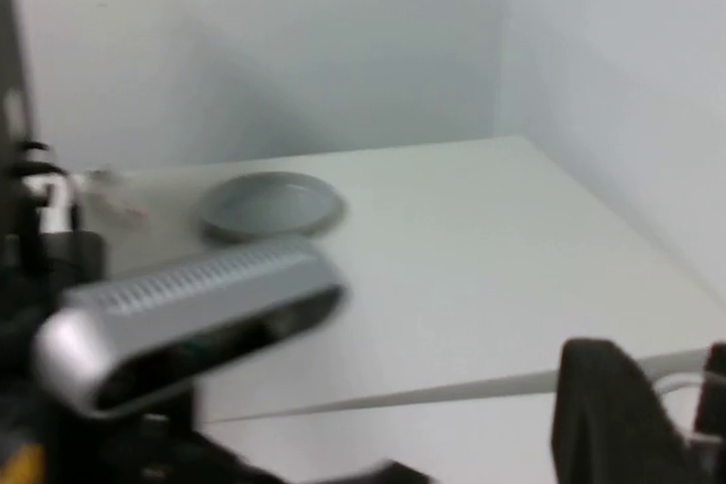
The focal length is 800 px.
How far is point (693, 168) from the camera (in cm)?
76.5
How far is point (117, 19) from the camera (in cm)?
112.2
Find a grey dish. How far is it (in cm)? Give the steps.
Position in the image: (254, 206)
Opposite edges: (198, 212), (340, 198)
Size in the image = sqrt((340 - 198)^2 + (212 - 198)^2) = 143 px
Real size: about 16.8 cm
Depth = focal length * real size / size in the image = 800 * 16.8 / 143 = 94.0 cm
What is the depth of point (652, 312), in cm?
72.1
